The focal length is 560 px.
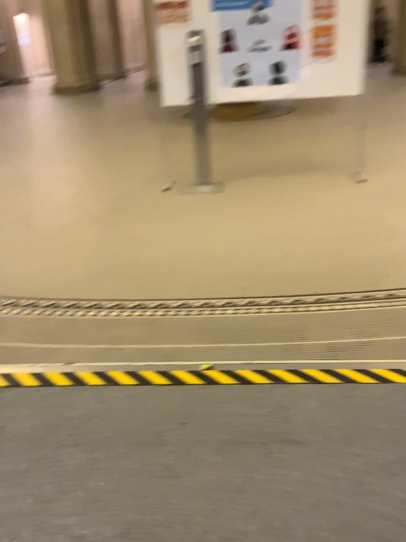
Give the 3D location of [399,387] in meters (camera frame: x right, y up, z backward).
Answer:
(0.78, -0.46, -2.23)

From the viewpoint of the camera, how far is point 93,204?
195 inches

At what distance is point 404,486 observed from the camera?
1738 millimetres

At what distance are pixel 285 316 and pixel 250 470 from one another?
3.71 ft

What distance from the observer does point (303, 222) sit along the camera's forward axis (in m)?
4.23

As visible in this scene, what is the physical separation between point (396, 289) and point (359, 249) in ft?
2.10

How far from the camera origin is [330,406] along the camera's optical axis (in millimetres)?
2149

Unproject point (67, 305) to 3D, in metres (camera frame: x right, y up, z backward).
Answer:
(-0.75, -0.19, -3.12)

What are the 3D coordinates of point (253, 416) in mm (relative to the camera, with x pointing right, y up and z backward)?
(190, -553, -2120)

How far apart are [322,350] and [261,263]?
109 centimetres

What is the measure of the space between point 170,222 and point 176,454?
2.65 meters

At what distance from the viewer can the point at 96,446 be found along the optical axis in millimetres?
2015

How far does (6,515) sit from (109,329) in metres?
1.21

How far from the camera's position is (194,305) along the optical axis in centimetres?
304

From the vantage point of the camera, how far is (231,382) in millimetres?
2339

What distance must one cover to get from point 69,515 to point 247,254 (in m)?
2.24

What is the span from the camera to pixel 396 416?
2.05m

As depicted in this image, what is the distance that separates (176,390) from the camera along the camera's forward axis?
231cm
